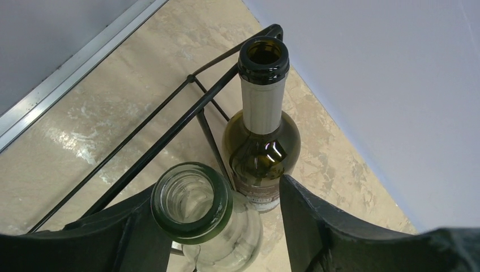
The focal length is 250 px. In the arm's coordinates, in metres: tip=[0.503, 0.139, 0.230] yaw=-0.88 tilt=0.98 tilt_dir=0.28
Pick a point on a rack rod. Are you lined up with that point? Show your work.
Rack rod: at (165, 136)
Where the gripper would land if lowered straight down: (156, 158)
Gap right in the picture ≈ -0.039 m, after correcting for the viewing angle (in raw pixels, the point is right of the landing spot)
Gap up in the picture ≈ 0.025 m
Picture right, in the arm's axes = (cos(yaw), sin(yaw)) = (cos(-0.88), sin(-0.88)) = (0.637, -0.771)
Picture up, in the arm's axes = (-sin(yaw), cos(yaw)) = (0.771, 0.637)
Move = gap right × picture right + gap up × picture up = -0.039 × (0.637, -0.771) + 0.025 × (0.771, 0.637) = (-0.006, 0.046) m
Goal = tip + move = (0.503, 0.139) + (-0.006, 0.046) = (0.497, 0.185) m
Distance to move = √((-0.006)² + 0.046²) = 0.046 m
Lined up (within 0.02 m)? 0.046 ≥ 0.02, so no
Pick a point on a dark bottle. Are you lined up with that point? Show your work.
Dark bottle: at (261, 147)
Where the gripper would land if lowered straight down: (156, 158)
Gap right in the picture ≈ 0.044 m
Gap up in the picture ≈ 0.018 m
Picture right, in the arm's axes = (cos(yaw), sin(yaw)) = (cos(-0.88), sin(-0.88)) = (0.637, -0.771)
Picture up, in the arm's axes = (-sin(yaw), cos(yaw)) = (0.771, 0.637)
Move = gap right × picture right + gap up × picture up = 0.044 × (0.637, -0.771) + 0.018 × (0.771, 0.637) = (0.042, -0.022) m
Goal = tip + move = (0.503, 0.139) + (0.042, -0.022) = (0.545, 0.117) m
Distance to move = √(0.042² + (-0.022)²) = 0.047 m
Lined up (within 0.02 m)? 0.047 ≥ 0.02, so no
